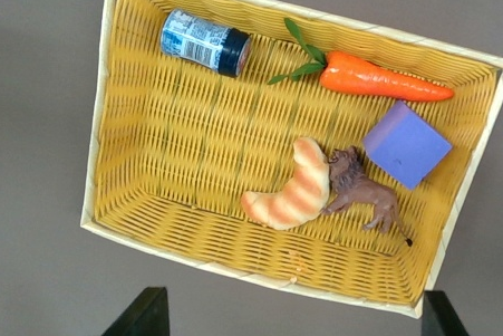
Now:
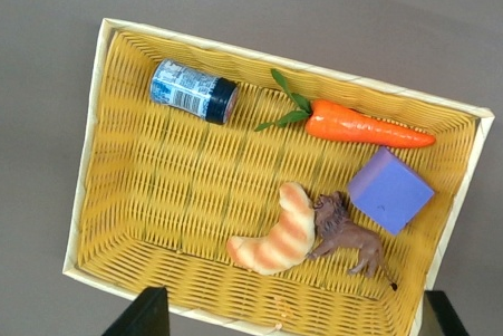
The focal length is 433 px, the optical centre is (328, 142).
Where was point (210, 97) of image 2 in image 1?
[222, 48]
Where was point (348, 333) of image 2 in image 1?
[363, 287]
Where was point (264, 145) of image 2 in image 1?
[278, 99]
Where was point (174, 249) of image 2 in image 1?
[189, 204]
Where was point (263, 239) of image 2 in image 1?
[278, 194]
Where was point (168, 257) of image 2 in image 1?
[184, 212]
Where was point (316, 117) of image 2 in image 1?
[331, 69]
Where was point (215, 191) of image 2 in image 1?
[229, 146]
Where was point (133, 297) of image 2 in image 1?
[150, 250]
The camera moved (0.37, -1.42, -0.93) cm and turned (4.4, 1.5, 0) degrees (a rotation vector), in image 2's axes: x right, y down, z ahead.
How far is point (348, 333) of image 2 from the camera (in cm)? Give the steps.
Same point in image 1: (363, 287)
Lens distortion: small
With the camera's turn undone = (363, 287) rotated by (-4.4, -1.5, 0) degrees = (352, 325)
Disparity in y = 325 − 333 = -8 px, too small to triangulate
Estimated depth ≈ 47.5 cm
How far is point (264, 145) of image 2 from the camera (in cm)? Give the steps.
Same point in image 1: (278, 99)
Lens distortion: small
With the camera's turn undone = (278, 99) rotated by (-4.4, -1.5, 0) degrees = (267, 132)
Disparity in y = 132 − 145 = -13 px
Pixels from centre = 132 − 142 = -10 px
Depth = (focal length × move down − pixels from centre × move ahead) ÷ disparity = (433 × (-1.42) − (-10) × (-0.93)) ÷ (-13) = (-614.86 − 9.3) ÷ (-13) = -624.16 ÷ (-13) = 48.0 cm
